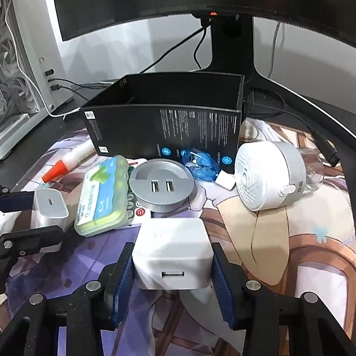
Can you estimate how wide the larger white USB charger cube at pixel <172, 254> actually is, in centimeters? Around 4.5 cm, I'd say.
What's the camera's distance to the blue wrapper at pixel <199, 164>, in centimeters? 19.0 cm from the camera.
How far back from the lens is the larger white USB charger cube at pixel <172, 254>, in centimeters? Approximately 10.6 cm.
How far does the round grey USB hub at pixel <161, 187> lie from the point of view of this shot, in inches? 6.8 in.
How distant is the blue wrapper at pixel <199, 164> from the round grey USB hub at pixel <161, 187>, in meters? Straight line: 0.046 m.
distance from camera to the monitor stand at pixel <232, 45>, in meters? I'd estimate 0.308 m.
